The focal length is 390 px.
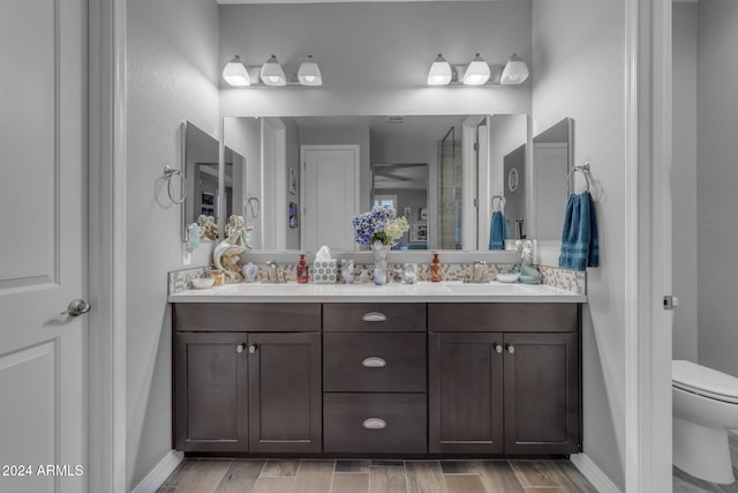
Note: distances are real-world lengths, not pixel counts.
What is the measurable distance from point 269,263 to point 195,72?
120 centimetres

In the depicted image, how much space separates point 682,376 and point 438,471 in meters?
1.26

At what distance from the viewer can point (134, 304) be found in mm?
1638

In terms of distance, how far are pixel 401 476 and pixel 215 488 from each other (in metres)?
0.87

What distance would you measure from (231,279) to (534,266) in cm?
191

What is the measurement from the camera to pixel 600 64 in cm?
177

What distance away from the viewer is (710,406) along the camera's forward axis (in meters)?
1.68

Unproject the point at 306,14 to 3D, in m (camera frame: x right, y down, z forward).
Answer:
(-0.41, -1.51, 2.51)

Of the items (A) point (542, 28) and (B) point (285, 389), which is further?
(A) point (542, 28)

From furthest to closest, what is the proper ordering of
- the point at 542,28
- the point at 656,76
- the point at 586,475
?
1. the point at 542,28
2. the point at 586,475
3. the point at 656,76

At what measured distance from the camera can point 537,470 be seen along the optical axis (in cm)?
190

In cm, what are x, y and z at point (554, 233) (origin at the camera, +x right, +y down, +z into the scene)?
(107, -7, 224)

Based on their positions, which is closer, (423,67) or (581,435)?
(581,435)

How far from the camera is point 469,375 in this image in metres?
1.90

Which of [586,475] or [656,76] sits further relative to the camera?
[586,475]

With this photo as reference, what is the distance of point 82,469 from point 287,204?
64.9 inches

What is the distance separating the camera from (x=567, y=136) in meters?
2.07

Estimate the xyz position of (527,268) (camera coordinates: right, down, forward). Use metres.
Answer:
(0.97, 0.13, 2.36)

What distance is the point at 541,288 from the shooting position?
2178 millimetres

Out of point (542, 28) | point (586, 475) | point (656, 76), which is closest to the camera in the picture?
point (656, 76)

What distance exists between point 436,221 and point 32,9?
2.09 meters

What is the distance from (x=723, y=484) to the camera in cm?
176

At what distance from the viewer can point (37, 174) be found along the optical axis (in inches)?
49.6
